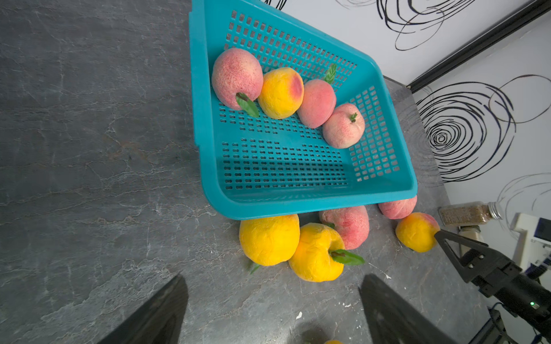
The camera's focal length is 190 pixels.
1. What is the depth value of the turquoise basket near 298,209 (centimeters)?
19.3 cm
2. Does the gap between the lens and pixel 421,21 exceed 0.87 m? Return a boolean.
false
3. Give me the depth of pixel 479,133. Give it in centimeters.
61.0 cm
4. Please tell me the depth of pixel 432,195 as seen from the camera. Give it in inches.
22.7 in
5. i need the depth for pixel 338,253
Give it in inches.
9.6 in
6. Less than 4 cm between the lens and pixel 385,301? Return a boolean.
false
